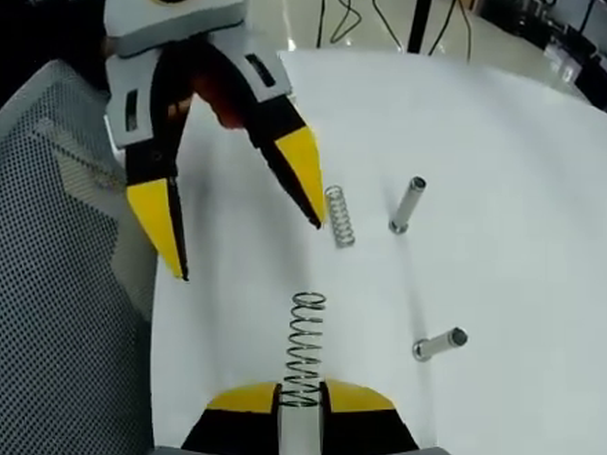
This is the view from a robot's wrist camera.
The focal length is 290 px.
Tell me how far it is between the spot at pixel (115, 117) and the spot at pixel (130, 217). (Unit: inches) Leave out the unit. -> 5.5
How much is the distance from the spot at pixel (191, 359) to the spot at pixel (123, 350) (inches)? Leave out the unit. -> 2.7
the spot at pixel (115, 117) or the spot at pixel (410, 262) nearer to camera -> spot at pixel (115, 117)
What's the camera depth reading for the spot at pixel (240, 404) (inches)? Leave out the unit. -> 3.3
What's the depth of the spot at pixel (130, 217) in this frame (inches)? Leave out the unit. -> 9.2
